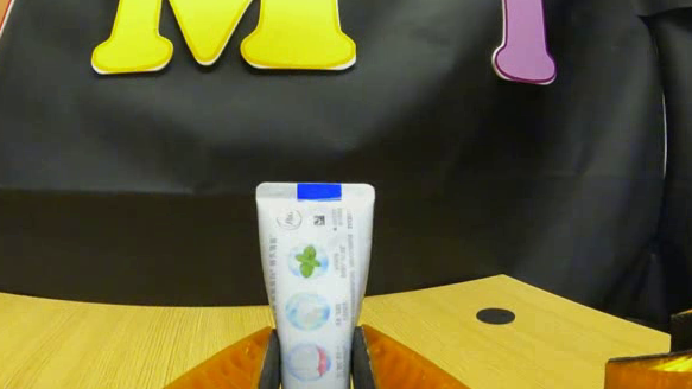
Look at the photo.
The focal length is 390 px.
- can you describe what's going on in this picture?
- a gripper with orange fingers is at the bottom of the view, with a white tube with a blue mark on its end between them. behind it is a light wood-look table with a black round spot on it. a black sheet hangs at the back, with the lower parts of yellow and purple letters showing on it.
- Which sits further from the lens, the spot at pixel [459, 65] or the toothpaste tube located at [316, 300]?
- The spot at pixel [459, 65]
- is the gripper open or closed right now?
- closed around a white tube
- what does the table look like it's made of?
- it looks like light-coloured wood or a wood laminate.
